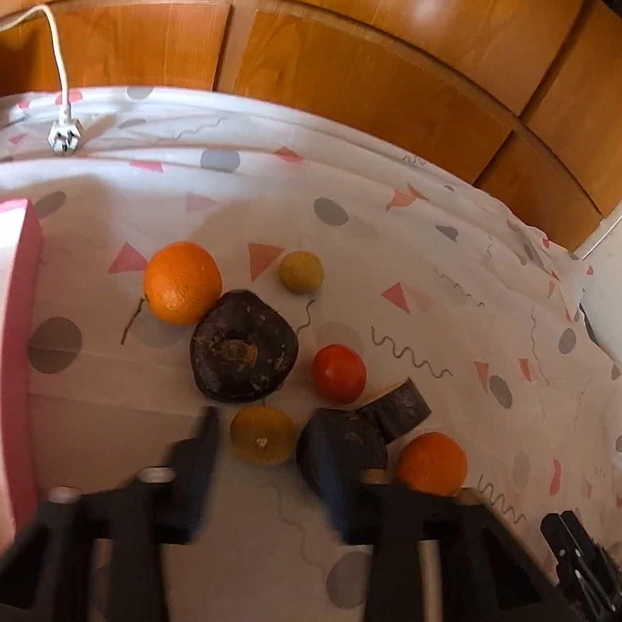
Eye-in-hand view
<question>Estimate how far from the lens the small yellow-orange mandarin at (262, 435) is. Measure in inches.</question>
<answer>~4.7 in.</answer>
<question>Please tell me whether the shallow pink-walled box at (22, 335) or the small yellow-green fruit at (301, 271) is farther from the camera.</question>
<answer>The small yellow-green fruit.</answer>
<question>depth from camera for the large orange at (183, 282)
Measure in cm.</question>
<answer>~13.4 cm.</answer>
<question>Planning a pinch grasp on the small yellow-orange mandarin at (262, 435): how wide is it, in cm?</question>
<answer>~2.8 cm.</answer>
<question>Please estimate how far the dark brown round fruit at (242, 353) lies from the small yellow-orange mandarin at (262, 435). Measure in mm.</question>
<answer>~36 mm.</answer>
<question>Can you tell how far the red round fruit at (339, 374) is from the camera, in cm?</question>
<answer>~14.6 cm.</answer>
